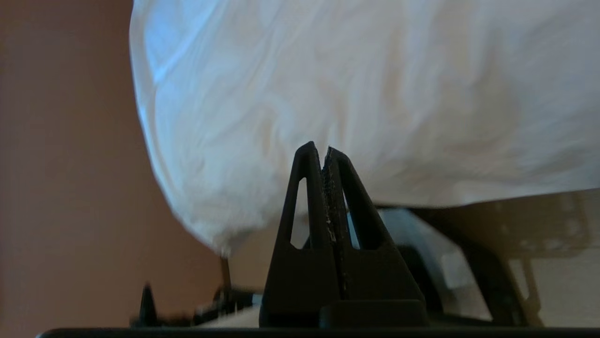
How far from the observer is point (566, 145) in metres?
0.316

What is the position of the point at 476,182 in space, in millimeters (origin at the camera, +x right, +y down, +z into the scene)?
(259, 18, 447)

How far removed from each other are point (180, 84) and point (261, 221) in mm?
434

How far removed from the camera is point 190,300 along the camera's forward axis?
1.688 m

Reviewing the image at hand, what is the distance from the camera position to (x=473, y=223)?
2.802 ft

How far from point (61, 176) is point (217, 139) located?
122.8cm

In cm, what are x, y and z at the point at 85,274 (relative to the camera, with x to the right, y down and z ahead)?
(-101.4, 48.4, 141.0)

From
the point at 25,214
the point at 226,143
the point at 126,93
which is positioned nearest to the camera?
the point at 226,143

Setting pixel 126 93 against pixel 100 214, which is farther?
pixel 126 93

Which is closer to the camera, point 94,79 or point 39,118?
point 39,118

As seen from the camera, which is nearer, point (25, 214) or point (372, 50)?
point (372, 50)

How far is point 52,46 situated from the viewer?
4.975ft

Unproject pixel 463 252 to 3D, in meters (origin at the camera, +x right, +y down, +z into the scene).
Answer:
(0.366, 0.185, 0.680)

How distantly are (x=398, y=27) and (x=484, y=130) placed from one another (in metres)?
0.155

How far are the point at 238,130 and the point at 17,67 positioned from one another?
1.501 metres

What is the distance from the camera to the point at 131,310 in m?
1.496

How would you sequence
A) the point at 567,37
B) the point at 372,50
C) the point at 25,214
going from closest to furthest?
the point at 567,37
the point at 372,50
the point at 25,214

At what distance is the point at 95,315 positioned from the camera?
4.585 ft

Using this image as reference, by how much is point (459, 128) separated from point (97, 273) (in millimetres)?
1684

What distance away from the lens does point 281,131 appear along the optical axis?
1.667 ft

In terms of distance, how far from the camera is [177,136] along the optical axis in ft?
2.667

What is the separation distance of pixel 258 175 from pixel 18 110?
147.8 centimetres

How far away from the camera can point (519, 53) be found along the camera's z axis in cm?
28.6
